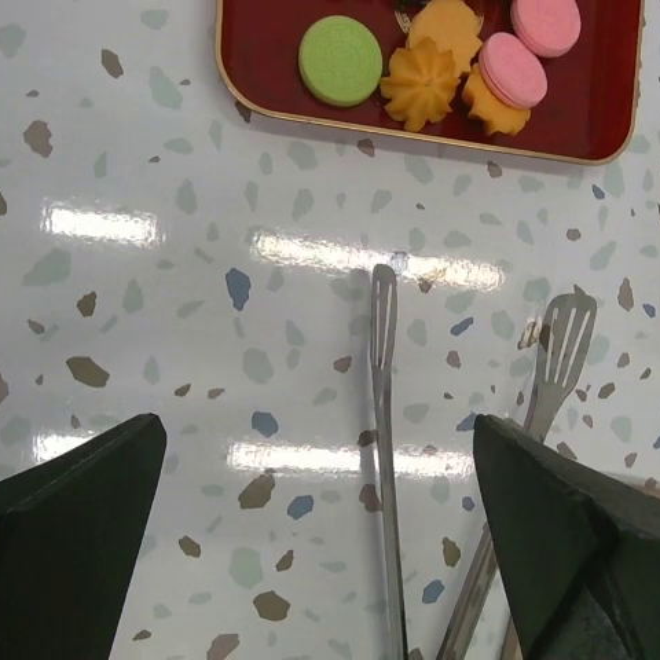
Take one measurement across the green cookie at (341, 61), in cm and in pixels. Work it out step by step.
Actual span ≈ 4.4 cm
Edges: (299, 61), (381, 61)
Apparent span = 381 - 299 = 82 px
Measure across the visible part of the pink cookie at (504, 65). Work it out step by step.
Actual span ≈ 4.3 cm
Edges: (484, 45), (540, 100)
Apparent span = √((540 - 484)² + (100 - 45)²) = 78 px
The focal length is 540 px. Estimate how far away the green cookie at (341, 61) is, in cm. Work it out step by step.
Depth = focal length · actual span / apparent span = 540 · 4.4 / 82 = 29.0 cm
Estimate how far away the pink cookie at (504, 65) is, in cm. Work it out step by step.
Depth = focal length · actual span / apparent span = 540 · 4.3 / 78 = 29.8 cm
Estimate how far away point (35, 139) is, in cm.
25.2
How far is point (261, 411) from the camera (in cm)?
28.7
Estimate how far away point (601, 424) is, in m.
0.344
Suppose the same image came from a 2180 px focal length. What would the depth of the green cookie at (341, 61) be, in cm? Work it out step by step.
Depth = focal length · actual span / apparent span = 2180 · 4.4 / 82 = 117.0 cm
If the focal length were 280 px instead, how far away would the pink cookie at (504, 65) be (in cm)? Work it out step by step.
Depth = focal length · actual span / apparent span = 280 · 4.3 / 78 = 15.4 cm
